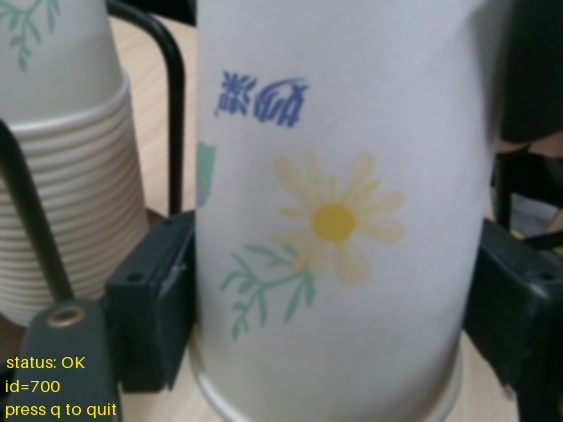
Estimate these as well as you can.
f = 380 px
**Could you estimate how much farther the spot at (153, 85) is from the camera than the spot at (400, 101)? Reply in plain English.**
The distance from the camera to the spot at (153, 85) exceeds that to the spot at (400, 101) by 33.8 centimetres.

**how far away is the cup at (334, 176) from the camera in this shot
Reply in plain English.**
The cup at (334, 176) has a depth from the camera of 4.9 centimetres.

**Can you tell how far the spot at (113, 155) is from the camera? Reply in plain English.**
In camera coordinates, the spot at (113, 155) has a depth of 13.4 centimetres.

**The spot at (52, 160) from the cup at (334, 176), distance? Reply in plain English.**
The distance from the spot at (52, 160) to the cup at (334, 176) is 10.2 centimetres.

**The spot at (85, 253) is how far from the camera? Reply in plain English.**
The spot at (85, 253) has a depth from the camera of 14.4 centimetres.

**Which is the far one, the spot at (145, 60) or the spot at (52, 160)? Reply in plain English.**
Seen from the camera, of the spot at (145, 60) and the spot at (52, 160) the further one is the spot at (145, 60).

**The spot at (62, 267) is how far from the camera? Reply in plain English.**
The depth of the spot at (62, 267) is 12.7 centimetres.

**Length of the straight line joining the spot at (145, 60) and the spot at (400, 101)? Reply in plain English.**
Measured point to point, the spot at (145, 60) and the spot at (400, 101) are 44.1 centimetres apart.

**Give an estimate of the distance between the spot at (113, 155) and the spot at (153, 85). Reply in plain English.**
Measured in 3D, the distance from the spot at (113, 155) to the spot at (153, 85) is 28.0 centimetres.

